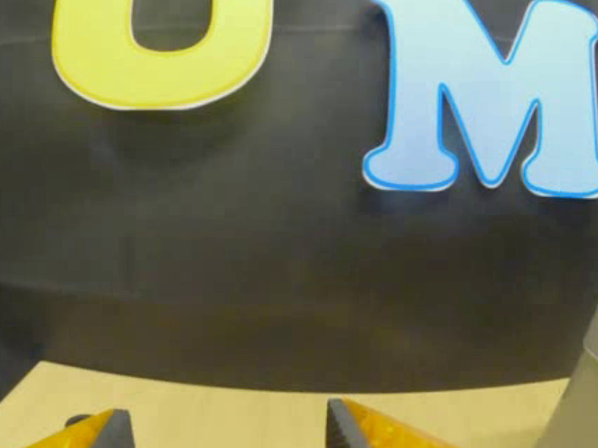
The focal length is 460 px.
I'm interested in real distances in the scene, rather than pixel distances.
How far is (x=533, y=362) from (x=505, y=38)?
0.471 metres

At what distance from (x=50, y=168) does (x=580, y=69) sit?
2.129 ft

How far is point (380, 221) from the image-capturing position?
0.481 m

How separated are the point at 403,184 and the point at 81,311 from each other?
42.3 cm

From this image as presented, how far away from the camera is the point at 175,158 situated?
462 millimetres

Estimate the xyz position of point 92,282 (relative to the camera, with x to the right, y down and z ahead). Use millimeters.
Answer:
(-247, 83, 495)

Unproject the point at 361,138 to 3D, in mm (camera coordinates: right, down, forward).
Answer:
(67, -101, 460)

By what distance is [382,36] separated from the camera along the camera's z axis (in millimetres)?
437

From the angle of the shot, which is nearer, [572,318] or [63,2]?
[63,2]

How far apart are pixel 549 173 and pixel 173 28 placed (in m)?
0.467

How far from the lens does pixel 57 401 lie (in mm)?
502

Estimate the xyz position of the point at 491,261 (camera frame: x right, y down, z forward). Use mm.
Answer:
(230, 51, 497)

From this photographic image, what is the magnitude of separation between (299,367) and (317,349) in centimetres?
3.7

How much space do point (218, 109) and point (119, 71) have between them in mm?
124

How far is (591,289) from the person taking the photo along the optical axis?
20.14 inches

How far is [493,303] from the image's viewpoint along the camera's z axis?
0.508 m

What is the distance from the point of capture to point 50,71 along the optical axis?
440 mm

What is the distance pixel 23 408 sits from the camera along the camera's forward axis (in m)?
0.478

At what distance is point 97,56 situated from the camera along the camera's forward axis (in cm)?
43.1

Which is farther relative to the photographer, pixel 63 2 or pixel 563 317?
pixel 563 317
